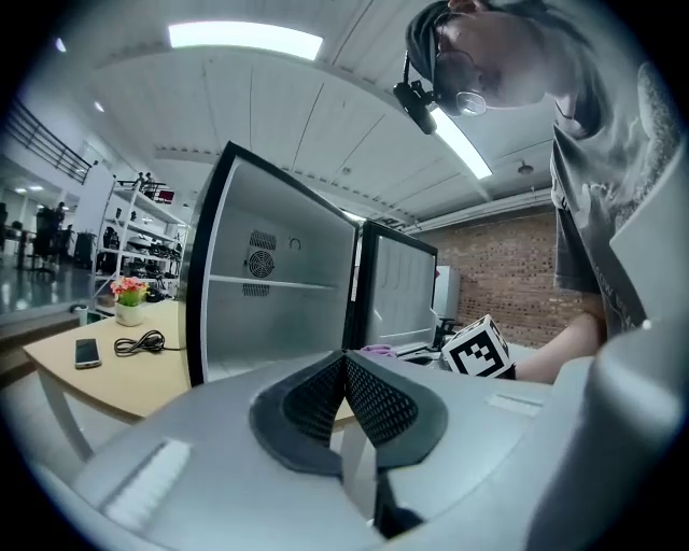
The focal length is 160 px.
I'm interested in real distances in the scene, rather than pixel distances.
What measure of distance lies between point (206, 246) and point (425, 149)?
251.7 centimetres

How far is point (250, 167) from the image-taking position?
8.90 inches

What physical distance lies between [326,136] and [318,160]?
0.546m

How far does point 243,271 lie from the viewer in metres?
0.422

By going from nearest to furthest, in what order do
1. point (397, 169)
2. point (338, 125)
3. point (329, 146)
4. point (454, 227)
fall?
point (338, 125) → point (329, 146) → point (397, 169) → point (454, 227)

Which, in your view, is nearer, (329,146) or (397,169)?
(329,146)

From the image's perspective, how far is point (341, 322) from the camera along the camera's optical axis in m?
0.487

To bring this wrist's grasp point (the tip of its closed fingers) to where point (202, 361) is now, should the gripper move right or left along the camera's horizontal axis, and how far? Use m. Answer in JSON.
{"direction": "left", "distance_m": 0.223}

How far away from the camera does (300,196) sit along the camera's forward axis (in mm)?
326

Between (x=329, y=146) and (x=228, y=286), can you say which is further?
(x=329, y=146)

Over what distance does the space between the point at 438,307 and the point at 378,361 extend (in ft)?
9.616

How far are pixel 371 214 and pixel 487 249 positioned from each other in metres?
2.558

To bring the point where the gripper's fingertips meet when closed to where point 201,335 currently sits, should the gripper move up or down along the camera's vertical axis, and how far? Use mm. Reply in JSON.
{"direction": "down", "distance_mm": 38}

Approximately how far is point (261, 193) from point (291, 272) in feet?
1.011

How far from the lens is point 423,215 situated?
3600mm

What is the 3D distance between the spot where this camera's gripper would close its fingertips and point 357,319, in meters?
0.372

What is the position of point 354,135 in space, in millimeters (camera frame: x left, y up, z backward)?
(-131, 1742, -1674)

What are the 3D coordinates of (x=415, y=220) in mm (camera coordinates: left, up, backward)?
(-1752, 1328, -3735)

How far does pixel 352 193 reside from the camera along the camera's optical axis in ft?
10.220

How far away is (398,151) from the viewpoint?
1.836 m

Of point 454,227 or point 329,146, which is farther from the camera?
point 454,227

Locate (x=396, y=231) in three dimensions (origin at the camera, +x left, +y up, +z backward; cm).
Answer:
(-18.1, 14.4, -53.7)

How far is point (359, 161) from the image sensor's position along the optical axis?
2194mm

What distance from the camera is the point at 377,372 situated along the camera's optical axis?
0.251 ft

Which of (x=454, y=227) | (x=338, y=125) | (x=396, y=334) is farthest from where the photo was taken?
(x=454, y=227)

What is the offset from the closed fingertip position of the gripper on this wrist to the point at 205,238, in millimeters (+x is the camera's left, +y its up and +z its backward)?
(204, 103, -75)

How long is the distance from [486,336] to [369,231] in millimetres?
399
